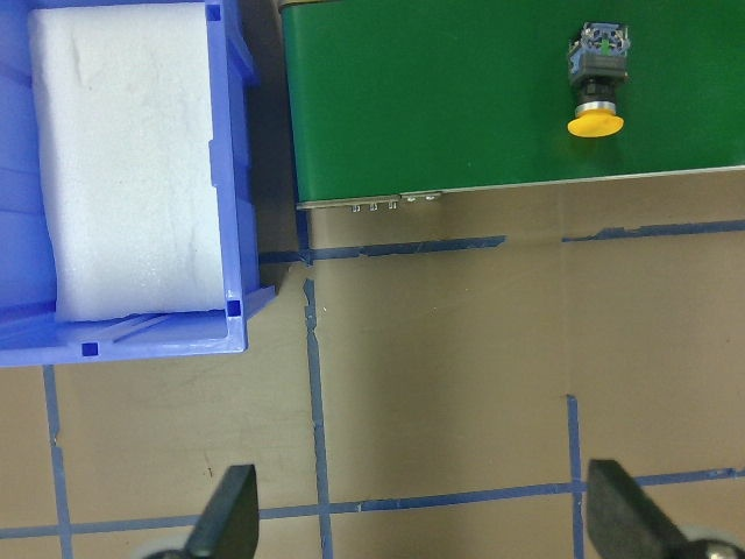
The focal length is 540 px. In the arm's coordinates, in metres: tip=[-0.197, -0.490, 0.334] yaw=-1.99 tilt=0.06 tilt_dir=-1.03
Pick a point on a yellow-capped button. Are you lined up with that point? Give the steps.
Yellow-capped button: pixel (596, 122)
Spot straight below the gripper: (376, 324)
Offset right in the image ~ 0.163 m
Offset up in the image ~ 0.161 m
Image right, in the arm's axes = (cos(yaw), sin(yaw)) = (cos(-1.99), sin(-1.99)) = (-0.407, -0.913)
Image up, in the arm's axes = (-sin(yaw), cos(yaw)) = (0.913, -0.407)
Move = offset right * image right + offset up * image up = 0.163 * (-0.407, -0.913) + 0.161 * (0.913, -0.407) = (0.081, -0.214) m
Goal = tip + move = (-0.197, -0.490) + (0.081, -0.214) = (-0.116, -0.704) m
Distance to move = sqrt(0.081**2 + (-0.214)**2) = 0.229 m
Lined up (within 0.02 m)? 0.229 >= 0.02, so no
